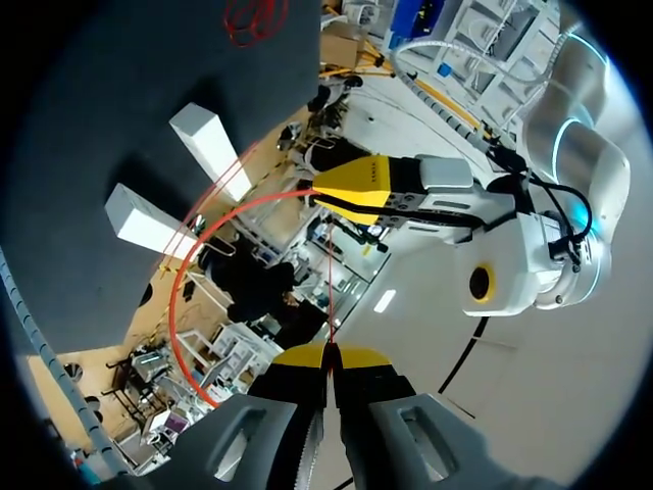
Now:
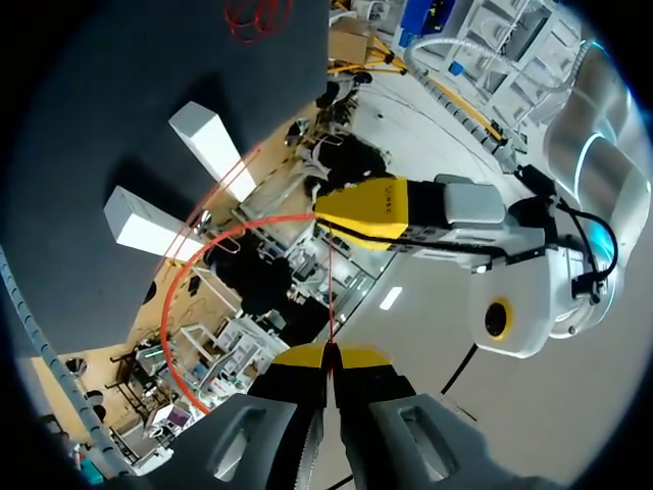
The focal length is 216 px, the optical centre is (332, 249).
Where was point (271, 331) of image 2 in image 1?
[266, 336]
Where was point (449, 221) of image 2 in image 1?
[425, 186]
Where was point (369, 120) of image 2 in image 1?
[360, 124]
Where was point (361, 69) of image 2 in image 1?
[352, 73]
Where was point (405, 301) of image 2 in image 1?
[399, 304]
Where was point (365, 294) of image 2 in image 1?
[359, 298]
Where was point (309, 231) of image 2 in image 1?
[302, 234]
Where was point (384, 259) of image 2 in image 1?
[377, 263]
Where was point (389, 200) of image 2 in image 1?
[374, 173]
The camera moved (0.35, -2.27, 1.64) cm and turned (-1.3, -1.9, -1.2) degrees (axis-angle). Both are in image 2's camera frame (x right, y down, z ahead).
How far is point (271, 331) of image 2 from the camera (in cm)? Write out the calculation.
Match in image 1: (266, 336)
Lens distortion: too large to triangulate
Depth ≈ 571.2 cm
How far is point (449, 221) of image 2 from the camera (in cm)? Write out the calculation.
Match in image 1: (425, 186)
Lens distortion: too large to triangulate
Depth ≈ 8.8 cm
